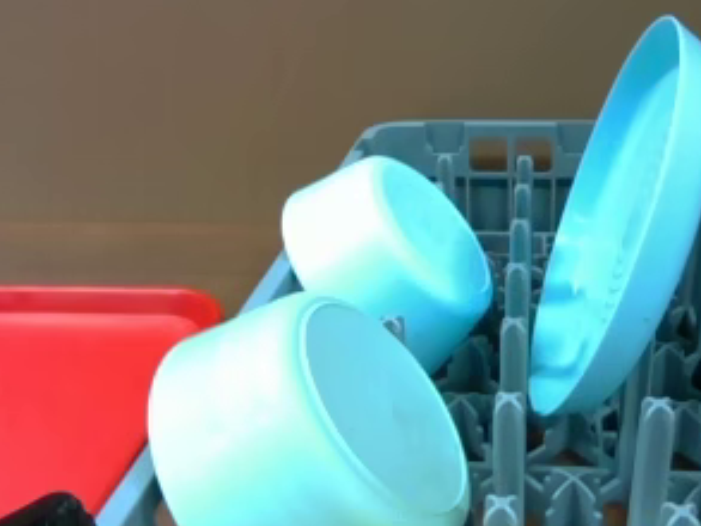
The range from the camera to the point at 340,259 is 35.8 cm.
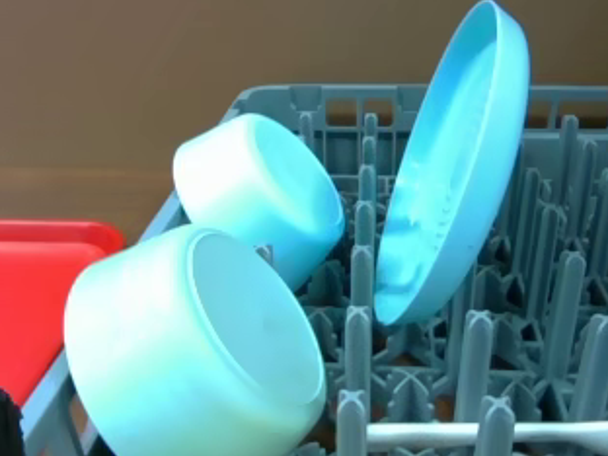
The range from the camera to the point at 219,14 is 56.6 cm.
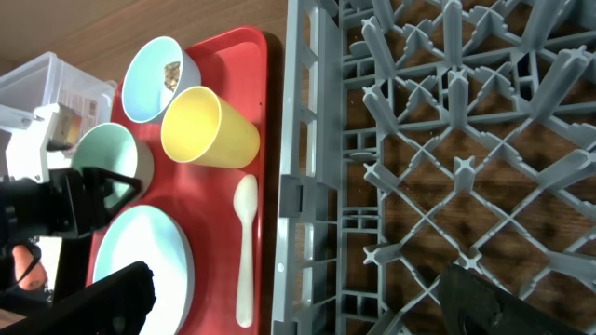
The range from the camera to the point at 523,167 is 21.3 cm.
